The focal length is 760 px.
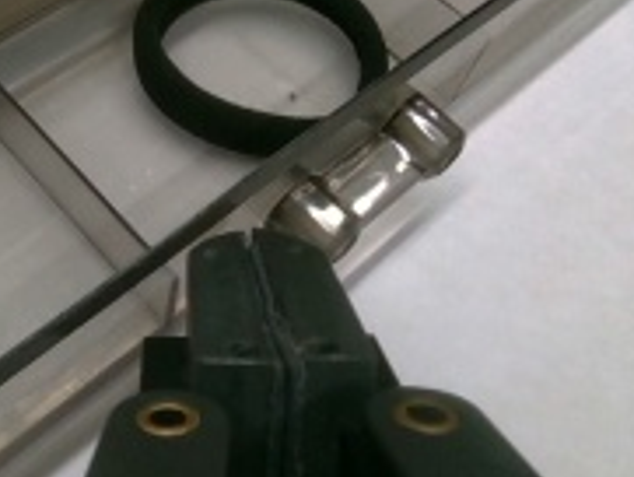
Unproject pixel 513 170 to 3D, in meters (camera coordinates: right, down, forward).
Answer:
(0.035, -0.013, 0.151)

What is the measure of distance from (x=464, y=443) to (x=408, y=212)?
76 millimetres

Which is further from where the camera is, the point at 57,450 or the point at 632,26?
the point at 632,26

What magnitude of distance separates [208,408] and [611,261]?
0.098 metres

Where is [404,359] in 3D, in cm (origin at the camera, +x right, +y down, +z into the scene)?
(1.3, 1.9, 12.7)

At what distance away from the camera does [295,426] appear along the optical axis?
0.241 ft

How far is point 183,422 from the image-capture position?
67 mm

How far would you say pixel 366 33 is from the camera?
0.151 metres

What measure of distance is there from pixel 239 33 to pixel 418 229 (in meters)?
0.054

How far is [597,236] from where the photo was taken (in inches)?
5.80

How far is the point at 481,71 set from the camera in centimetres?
15.7

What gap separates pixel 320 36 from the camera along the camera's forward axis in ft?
0.518

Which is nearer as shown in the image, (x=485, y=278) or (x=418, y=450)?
(x=418, y=450)

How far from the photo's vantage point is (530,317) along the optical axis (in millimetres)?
136

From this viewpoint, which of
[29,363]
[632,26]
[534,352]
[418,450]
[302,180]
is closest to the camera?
[418,450]

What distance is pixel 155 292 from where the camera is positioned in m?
0.093

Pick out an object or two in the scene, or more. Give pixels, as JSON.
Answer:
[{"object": "hair tie", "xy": [260, 50]}]

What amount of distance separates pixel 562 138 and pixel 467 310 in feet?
0.146
